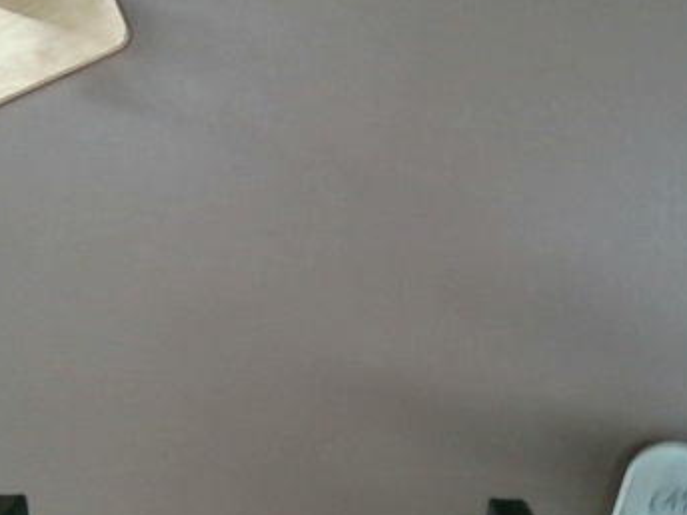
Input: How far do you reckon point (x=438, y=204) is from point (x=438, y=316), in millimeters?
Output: 85 mm
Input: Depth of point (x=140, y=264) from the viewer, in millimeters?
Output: 588 mm
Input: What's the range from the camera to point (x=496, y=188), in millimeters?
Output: 586 mm
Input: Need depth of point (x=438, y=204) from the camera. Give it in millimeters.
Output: 587 mm
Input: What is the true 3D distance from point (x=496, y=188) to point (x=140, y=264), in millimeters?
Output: 276 mm
